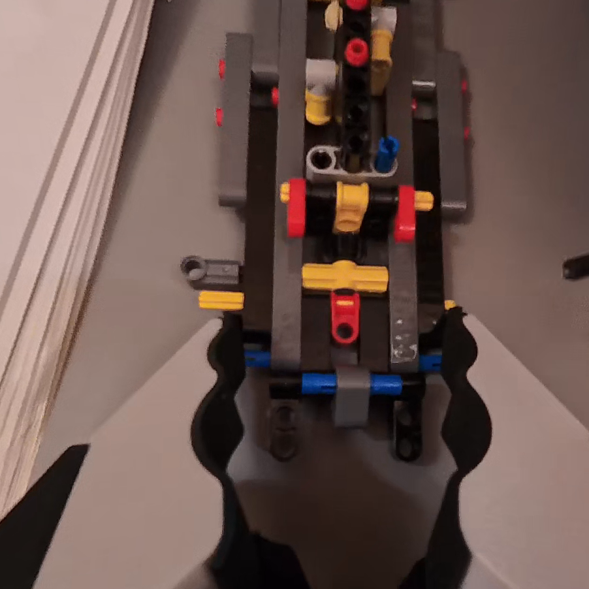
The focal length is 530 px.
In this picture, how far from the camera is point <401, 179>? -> About 14.8 cm.
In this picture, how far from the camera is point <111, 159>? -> About 17.0 cm.
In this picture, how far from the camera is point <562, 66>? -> About 17.7 cm.
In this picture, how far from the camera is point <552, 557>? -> About 6.4 cm.
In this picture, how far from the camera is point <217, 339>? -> About 12.0 cm.
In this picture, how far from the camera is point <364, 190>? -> About 13.8 cm.
